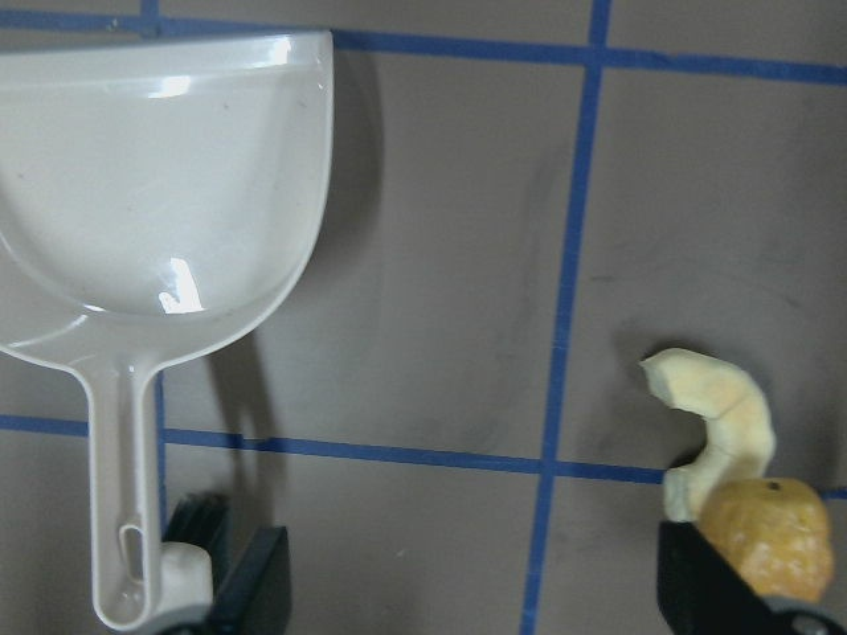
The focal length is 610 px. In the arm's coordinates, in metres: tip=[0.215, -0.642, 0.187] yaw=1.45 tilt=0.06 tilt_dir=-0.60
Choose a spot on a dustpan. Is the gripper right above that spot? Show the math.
Dustpan: at (146, 187)
Spot straight below the gripper: (458, 362)
Offset right in the picture ≈ -0.173 m
Offset up in the picture ≈ 0.106 m
Picture right, in the arm's axes = (cos(yaw), sin(yaw)) = (cos(1.45), sin(1.45)) = (0.121, 0.993)
Picture up, in the arm's axes = (-sin(yaw), cos(yaw)) = (-0.993, 0.121)
Move = offset right × picture right + offset up × picture up = -0.173 × (0.121, 0.993) + 0.106 × (-0.993, 0.121) = (-0.126, -0.159) m
New position = tip + move = (0.215, -0.642) + (-0.126, -0.159) = (0.089, -0.801) m
Distance to move = √((-0.126)² + (-0.159)²) = 0.203 m
Lined up (within 0.02 m)? 0.203 ≥ 0.02, so no
